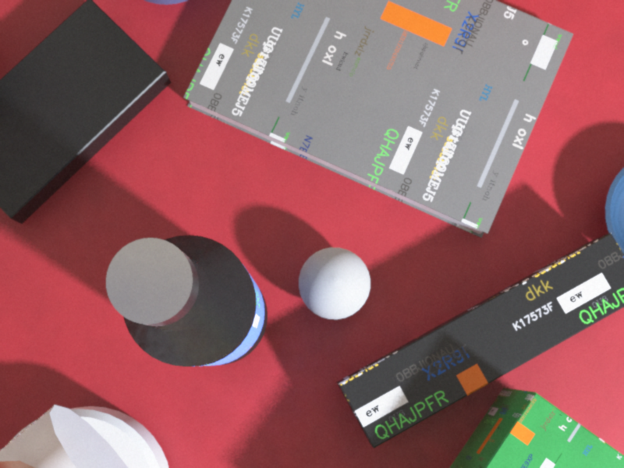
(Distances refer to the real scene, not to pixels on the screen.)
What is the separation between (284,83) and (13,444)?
26.2cm

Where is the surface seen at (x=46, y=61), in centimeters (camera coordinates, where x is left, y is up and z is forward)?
(16.5, 10.7, 52.0)

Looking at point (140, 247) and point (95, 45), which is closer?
point (140, 247)

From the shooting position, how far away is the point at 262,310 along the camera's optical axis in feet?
1.50

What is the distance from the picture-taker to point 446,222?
1.732ft

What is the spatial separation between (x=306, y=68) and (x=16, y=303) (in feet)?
0.76

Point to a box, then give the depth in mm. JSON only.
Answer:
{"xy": [487, 341], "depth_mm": 479}

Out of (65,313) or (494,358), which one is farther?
(65,313)

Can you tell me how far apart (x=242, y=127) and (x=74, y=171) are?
0.11 meters

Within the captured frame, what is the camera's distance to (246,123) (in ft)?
1.70

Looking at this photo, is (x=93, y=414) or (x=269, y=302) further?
(x=269, y=302)

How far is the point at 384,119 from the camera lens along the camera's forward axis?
1.700 ft

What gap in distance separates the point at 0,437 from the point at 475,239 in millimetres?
315

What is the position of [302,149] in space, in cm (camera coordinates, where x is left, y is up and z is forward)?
(0.6, 5.2, 51.5)

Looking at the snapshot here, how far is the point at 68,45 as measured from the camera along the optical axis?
1.710 feet

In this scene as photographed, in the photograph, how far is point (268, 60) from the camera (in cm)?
52.4

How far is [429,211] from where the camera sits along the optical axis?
0.53m

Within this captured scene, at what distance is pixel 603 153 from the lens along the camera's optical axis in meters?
0.54

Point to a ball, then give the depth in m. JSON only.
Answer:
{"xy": [334, 283], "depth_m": 0.479}
